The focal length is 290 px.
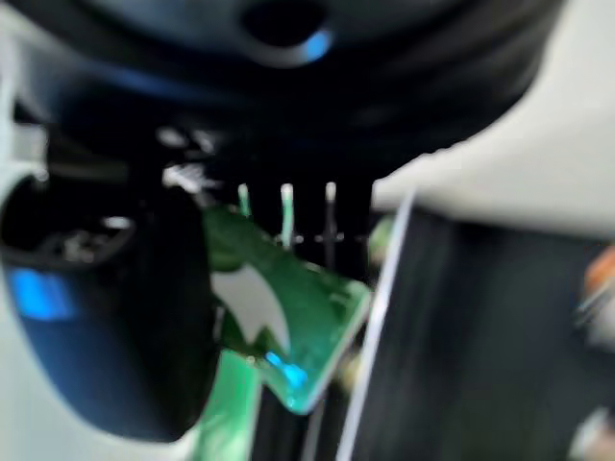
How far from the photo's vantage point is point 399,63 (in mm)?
48

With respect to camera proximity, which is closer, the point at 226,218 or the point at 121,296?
the point at 121,296

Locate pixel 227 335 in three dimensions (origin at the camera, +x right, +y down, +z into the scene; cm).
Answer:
(-2.4, 2.9, 8.8)

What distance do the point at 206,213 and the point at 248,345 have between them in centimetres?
4.2

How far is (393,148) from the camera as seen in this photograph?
0.212 ft

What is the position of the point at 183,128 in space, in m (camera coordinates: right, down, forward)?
(-0.022, -0.020, 0.053)

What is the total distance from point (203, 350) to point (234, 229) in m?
0.035

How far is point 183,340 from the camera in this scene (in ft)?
0.226

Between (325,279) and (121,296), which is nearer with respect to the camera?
(121,296)

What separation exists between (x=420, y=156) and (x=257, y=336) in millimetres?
69

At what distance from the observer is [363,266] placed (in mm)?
115

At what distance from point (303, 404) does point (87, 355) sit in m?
0.061

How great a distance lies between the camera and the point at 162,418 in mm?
71

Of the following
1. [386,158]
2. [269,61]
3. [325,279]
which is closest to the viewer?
[269,61]

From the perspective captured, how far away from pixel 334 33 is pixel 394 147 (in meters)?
0.028

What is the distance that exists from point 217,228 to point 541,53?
8.0cm

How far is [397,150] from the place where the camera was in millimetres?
66

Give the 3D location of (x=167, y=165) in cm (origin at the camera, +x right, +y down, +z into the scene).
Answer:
(-3.0, -1.6, 6.3)

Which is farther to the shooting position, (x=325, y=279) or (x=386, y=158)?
(x=325, y=279)

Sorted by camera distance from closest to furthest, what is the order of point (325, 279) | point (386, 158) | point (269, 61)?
point (269, 61), point (386, 158), point (325, 279)

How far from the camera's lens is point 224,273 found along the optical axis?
3.33 inches

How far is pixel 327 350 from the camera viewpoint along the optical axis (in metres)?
0.091

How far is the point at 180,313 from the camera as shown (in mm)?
66
